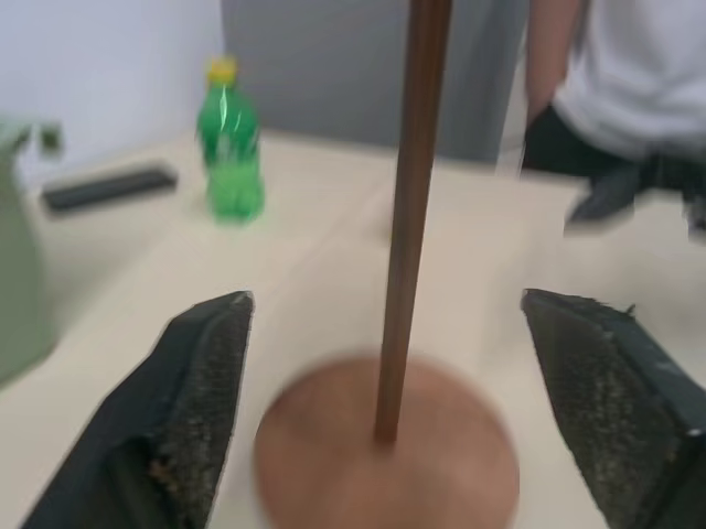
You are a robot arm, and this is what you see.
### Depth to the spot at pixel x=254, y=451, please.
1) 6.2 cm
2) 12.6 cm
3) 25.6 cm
3

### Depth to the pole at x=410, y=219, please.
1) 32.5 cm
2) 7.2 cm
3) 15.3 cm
3

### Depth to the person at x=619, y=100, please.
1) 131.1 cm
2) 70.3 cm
2

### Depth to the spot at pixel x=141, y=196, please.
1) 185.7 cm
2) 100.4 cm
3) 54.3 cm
3

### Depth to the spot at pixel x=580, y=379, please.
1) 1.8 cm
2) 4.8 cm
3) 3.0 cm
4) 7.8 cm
4

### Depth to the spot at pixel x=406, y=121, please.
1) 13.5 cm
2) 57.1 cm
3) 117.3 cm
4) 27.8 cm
1

